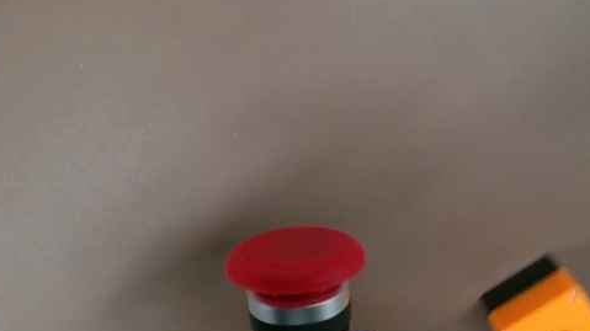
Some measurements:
**Question:** What's the camera depth reading for the red-capped button at pixel (296, 267)? (Unit: centimetres) Answer in a sentence.
**Answer:** Along the camera's viewing axis, the red-capped button at pixel (296, 267) is 12.5 centimeters out.

**Question:** Does the red-capped button at pixel (296, 267) surpass 2 centimeters in width?
**Answer:** yes

